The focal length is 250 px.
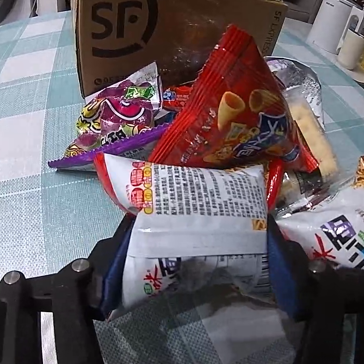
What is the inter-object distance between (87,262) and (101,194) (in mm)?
114

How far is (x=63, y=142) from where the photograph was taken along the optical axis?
21.2 cm

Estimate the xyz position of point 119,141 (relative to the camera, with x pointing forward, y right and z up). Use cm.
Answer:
(16.5, -4.4, 2.7)

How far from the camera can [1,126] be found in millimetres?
212

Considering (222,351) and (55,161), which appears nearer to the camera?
(222,351)

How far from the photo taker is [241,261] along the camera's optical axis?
3.83 inches

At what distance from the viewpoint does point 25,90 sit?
0.252 meters

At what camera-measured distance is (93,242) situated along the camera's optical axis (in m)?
0.163

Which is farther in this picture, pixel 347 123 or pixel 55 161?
pixel 347 123

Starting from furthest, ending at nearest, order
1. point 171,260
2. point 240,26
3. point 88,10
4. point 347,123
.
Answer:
1. point 347,123
2. point 240,26
3. point 88,10
4. point 171,260

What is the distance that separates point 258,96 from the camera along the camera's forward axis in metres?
0.106

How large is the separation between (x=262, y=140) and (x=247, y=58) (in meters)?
0.044

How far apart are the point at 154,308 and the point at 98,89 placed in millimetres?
212

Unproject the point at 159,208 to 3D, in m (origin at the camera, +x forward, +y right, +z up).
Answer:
(0.100, -0.009, -0.011)

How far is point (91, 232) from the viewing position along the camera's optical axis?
0.549 feet

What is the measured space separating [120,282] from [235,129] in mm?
85

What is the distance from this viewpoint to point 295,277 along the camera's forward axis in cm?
7.1
